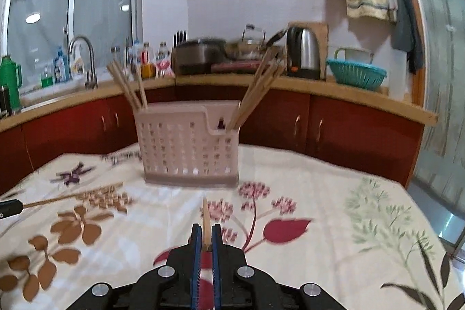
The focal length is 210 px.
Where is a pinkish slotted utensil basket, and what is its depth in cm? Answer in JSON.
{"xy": [184, 149], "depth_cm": 36.5}
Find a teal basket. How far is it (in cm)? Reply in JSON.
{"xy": [361, 75], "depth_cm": 61.2}
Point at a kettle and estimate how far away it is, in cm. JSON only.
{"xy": [302, 46], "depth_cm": 64.1}
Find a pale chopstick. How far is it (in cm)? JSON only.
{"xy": [116, 185], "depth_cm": 41.4}
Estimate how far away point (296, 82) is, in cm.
58.0
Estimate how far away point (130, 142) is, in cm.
97.4
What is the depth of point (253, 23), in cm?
110.9
